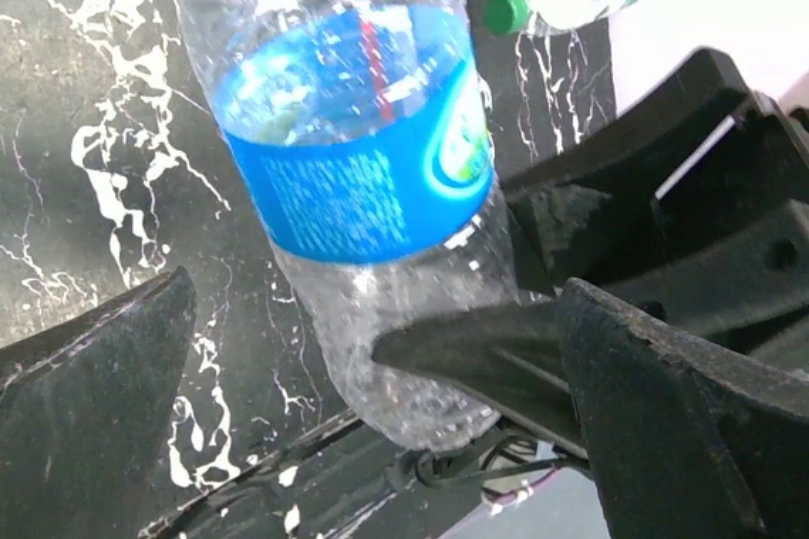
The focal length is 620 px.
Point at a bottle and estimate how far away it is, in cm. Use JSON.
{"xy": [326, 30], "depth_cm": 12.5}
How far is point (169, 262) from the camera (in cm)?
33.3
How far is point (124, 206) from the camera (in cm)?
31.5
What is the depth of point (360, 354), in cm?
19.0
